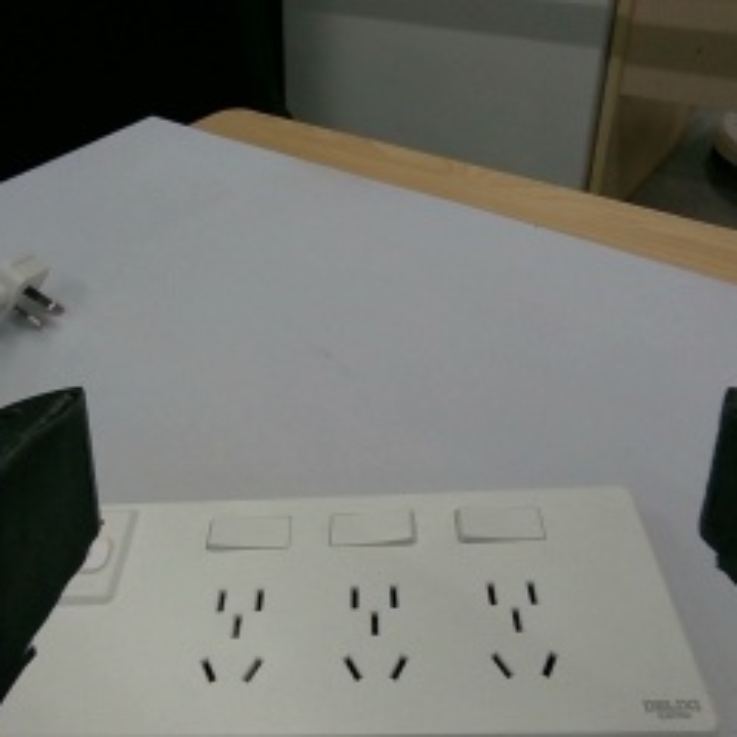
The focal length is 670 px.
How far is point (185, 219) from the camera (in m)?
0.477
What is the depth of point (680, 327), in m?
0.338
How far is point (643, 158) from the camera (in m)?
1.592
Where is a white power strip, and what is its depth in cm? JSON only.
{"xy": [425, 612], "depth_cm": 20.9}
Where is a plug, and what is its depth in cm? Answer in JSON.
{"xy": [13, 296], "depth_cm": 37.3}
